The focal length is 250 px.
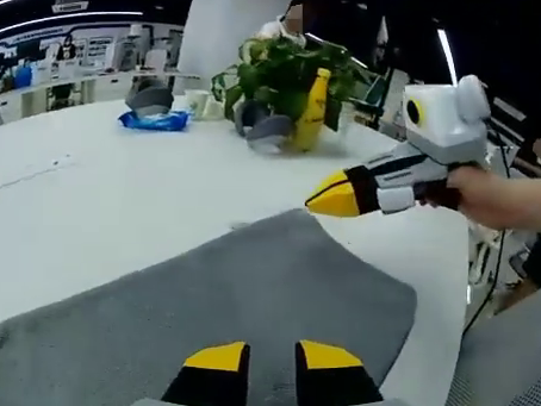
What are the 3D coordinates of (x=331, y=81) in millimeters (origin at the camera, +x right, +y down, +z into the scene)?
(155, -320, 590)

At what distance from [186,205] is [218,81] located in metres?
0.463

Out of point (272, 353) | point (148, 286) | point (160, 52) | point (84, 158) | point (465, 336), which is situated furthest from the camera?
point (160, 52)

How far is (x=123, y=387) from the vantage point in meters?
0.103

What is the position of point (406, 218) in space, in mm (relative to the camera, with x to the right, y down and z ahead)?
(253, 24, 420)

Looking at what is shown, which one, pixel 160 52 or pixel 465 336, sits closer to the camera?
pixel 465 336

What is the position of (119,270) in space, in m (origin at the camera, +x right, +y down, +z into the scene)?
(-0.131, 0.055, 0.184)

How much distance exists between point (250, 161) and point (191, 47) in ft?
11.524

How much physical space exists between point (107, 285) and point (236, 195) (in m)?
0.207

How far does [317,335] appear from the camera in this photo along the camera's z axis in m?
0.175

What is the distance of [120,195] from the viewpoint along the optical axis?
0.279 meters

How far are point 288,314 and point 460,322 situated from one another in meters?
0.221

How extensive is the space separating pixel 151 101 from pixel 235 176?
0.305 m

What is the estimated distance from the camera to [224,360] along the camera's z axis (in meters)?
0.081

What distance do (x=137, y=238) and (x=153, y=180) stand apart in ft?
0.426

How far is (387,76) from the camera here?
1621 mm

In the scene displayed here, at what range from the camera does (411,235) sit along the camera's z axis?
1.205ft

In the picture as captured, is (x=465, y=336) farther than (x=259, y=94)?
No

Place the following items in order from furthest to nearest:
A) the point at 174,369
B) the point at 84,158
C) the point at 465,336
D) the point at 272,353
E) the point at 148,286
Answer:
the point at 84,158
the point at 465,336
the point at 148,286
the point at 272,353
the point at 174,369

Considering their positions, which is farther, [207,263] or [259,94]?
[259,94]

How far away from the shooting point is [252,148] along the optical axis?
0.533 meters

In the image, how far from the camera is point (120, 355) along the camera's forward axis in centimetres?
12.1

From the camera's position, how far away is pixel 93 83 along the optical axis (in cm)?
187.5
